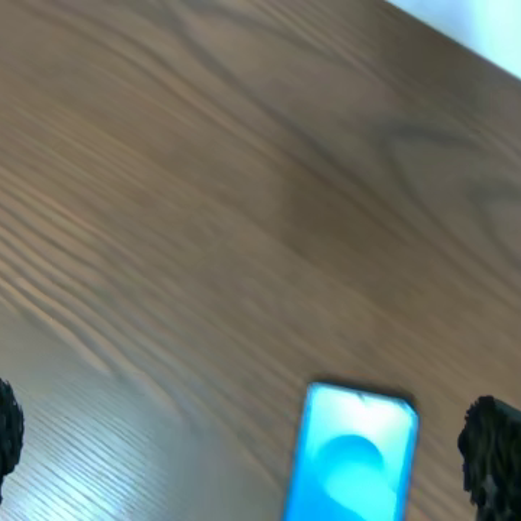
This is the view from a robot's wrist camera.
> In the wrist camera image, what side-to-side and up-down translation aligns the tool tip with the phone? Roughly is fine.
Correction is 77 millimeters right and 164 millimeters down.
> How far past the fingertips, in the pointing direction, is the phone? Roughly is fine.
Close to 154 millimeters.
